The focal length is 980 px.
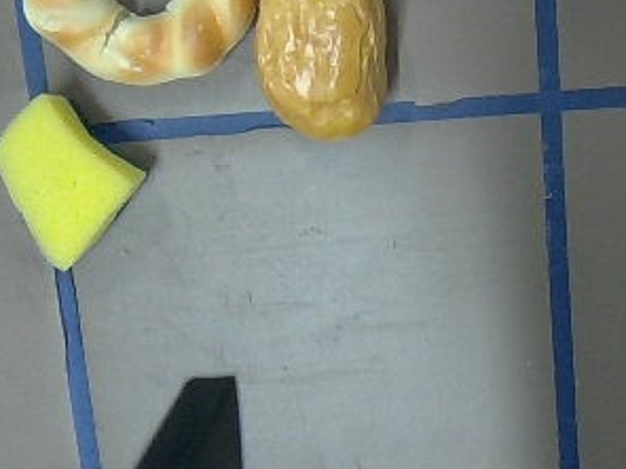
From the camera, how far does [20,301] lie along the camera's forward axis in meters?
0.493

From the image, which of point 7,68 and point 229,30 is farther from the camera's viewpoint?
point 7,68

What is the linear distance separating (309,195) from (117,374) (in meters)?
0.128

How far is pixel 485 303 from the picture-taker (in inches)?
18.25

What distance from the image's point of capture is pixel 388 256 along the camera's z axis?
0.466 metres

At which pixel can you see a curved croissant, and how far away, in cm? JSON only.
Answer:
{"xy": [161, 47], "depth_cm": 42.9}

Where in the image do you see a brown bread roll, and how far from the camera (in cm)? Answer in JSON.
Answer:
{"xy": [322, 30], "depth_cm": 39.4}

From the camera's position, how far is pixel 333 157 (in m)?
0.461

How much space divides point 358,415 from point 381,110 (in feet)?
0.485

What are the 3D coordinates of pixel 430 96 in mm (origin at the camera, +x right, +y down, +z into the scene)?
(54, -64, 445)

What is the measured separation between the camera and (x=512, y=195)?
1.482ft

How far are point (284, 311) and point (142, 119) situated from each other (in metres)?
0.112

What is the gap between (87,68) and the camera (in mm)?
446

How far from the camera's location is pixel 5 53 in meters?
0.468

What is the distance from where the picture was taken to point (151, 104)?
46.5 cm

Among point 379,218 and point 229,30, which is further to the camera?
point 379,218

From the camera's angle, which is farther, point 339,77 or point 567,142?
point 567,142

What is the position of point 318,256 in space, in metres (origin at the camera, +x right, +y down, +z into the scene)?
(0.003, 0.010, 0.471)

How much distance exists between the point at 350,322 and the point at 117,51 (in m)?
0.163

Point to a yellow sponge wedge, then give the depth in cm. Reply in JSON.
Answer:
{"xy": [68, 178], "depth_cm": 45.0}
